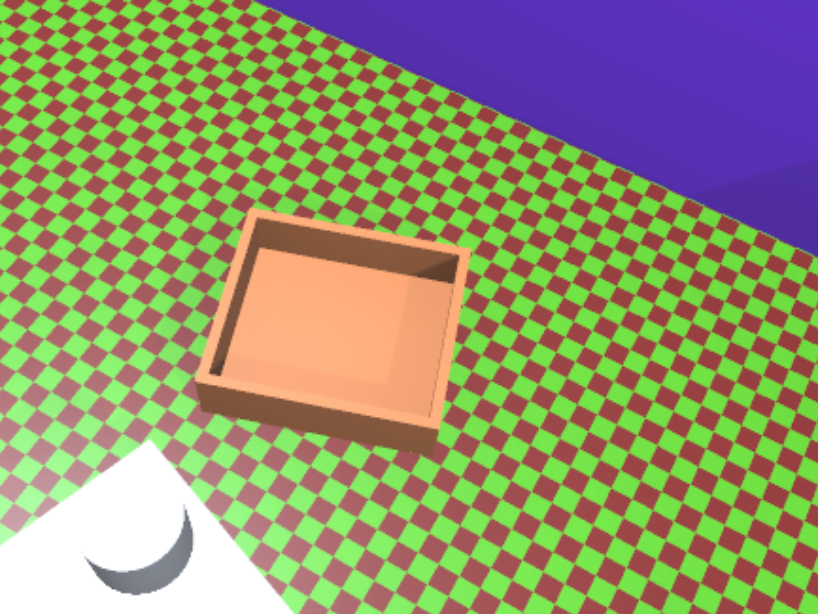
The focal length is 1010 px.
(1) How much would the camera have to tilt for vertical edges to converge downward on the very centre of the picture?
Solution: approx. 32°
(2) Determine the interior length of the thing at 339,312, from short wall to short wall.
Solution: approx. 3.5 inches
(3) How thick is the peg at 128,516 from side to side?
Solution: approx. 1.5 inches
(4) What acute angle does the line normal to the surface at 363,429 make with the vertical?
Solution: approx. 90°
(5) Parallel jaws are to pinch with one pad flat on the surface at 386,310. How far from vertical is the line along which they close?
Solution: approx. 0°
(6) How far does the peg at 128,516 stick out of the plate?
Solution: approx. 1.1 inches
